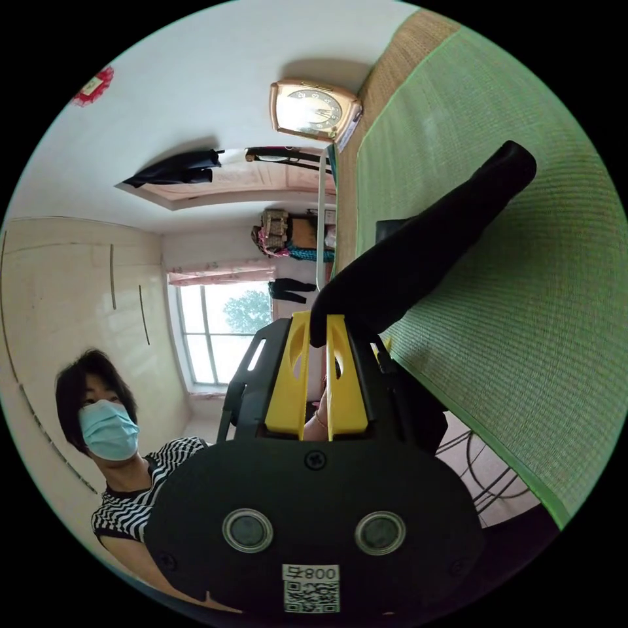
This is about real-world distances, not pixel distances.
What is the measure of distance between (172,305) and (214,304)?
1121 mm

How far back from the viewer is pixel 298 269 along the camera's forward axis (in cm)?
367.9

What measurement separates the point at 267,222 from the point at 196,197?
1.142 metres

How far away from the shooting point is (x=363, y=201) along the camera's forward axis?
2.131ft

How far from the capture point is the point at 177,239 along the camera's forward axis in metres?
2.969

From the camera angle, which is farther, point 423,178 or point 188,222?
point 188,222

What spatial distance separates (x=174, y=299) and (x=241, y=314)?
70.19 inches

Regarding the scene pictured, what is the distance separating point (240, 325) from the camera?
4120 mm

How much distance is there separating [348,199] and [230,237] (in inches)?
123.80

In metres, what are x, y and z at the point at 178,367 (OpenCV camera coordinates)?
(-3.694, 1.251, 4.011)

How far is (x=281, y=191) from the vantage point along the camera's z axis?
2.045m

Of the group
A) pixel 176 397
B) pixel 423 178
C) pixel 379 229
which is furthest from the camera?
pixel 176 397

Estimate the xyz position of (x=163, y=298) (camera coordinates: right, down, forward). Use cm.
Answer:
(-355.9, -53.7, 334.8)

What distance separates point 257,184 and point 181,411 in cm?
556.2

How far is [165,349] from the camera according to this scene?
3530 mm

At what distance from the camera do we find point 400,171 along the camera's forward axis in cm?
38.2

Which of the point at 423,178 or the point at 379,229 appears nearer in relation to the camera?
the point at 423,178

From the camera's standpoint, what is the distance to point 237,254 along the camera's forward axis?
10.767 ft

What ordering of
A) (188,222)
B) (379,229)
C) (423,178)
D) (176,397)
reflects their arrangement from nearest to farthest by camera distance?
(423,178), (379,229), (188,222), (176,397)

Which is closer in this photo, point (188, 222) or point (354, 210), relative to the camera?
point (354, 210)

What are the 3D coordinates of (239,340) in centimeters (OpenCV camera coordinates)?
(-188.9, 46.6, 425.2)

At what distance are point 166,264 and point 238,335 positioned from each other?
2.402 meters

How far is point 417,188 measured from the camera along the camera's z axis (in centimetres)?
34.4
